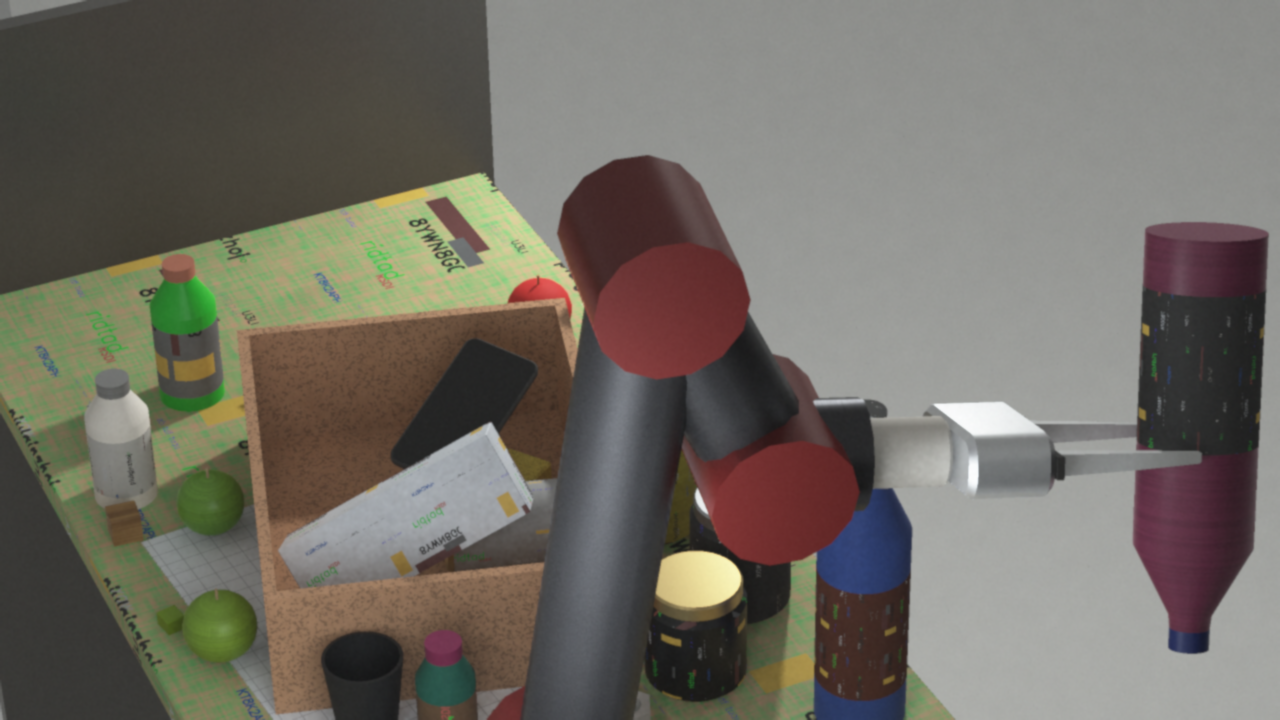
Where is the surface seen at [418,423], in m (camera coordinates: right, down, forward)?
(-0.194, 0.056, 2.899)

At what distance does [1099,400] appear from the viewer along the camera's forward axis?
4.74 meters

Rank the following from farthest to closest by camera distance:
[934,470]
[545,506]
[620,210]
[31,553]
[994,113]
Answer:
[994,113] → [31,553] → [545,506] → [934,470] → [620,210]

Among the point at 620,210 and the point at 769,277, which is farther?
the point at 769,277

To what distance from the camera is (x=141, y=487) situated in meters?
2.97

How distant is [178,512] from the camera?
2.92m

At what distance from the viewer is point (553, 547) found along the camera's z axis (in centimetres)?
231.8

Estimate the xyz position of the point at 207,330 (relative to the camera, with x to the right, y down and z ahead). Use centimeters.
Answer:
(-40.1, -2.7, 306.4)

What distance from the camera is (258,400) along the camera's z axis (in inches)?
119.24

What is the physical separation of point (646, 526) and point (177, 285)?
889 mm

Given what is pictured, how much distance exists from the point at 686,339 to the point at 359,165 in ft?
4.12

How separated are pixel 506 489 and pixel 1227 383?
67.1 cm

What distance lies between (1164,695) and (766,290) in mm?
1066

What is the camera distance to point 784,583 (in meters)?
2.82

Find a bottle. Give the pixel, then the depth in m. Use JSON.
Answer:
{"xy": [1199, 414], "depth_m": 2.360}

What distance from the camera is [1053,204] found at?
17.000 feet

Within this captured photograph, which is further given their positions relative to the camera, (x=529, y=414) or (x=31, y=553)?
(x=31, y=553)

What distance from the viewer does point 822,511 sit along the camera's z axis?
2314 mm
